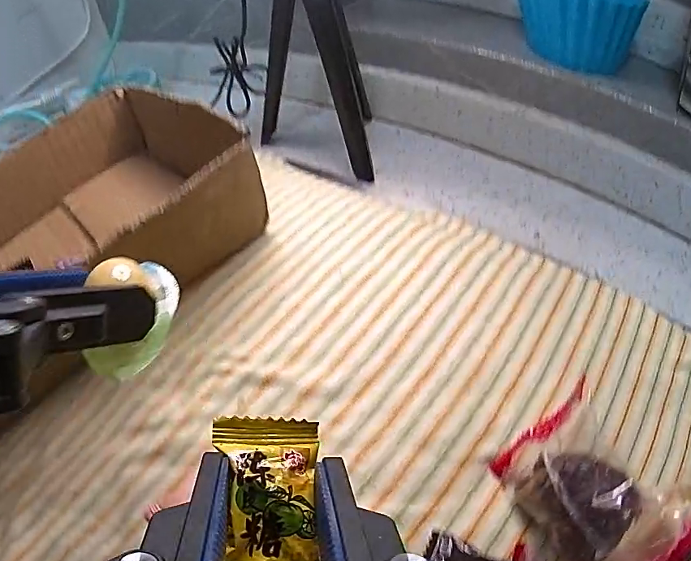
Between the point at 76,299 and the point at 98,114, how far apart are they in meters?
0.259

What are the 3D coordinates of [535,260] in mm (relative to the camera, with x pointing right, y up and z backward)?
(112, 14, -281)

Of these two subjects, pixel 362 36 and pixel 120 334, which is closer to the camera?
pixel 120 334

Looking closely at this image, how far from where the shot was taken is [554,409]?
8.11 inches

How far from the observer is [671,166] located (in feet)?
1.024

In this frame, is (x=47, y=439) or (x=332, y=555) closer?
(x=332, y=555)

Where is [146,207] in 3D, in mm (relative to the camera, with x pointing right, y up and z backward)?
(-131, 51, -313)

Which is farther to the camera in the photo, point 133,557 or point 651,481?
point 651,481

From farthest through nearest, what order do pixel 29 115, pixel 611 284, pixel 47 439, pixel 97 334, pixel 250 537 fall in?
pixel 29 115
pixel 611 284
pixel 47 439
pixel 97 334
pixel 250 537

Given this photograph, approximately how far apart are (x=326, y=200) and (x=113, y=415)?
0.184 meters

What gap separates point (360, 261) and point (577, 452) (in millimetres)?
156

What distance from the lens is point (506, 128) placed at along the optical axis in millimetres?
379

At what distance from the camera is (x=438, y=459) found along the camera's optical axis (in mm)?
195

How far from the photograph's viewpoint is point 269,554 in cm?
10.1

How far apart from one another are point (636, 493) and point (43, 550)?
0.806 feet

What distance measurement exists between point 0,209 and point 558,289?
37.2cm

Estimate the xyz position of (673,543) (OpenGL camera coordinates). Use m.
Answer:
(0.119, -0.084, -0.129)

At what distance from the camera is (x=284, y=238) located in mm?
292

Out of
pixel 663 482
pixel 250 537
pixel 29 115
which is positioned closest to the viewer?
pixel 250 537

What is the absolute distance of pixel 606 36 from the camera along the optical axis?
0.988 feet

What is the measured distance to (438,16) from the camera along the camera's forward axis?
1.374 feet

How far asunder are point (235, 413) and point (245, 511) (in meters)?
0.112

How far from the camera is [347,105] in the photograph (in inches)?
13.67
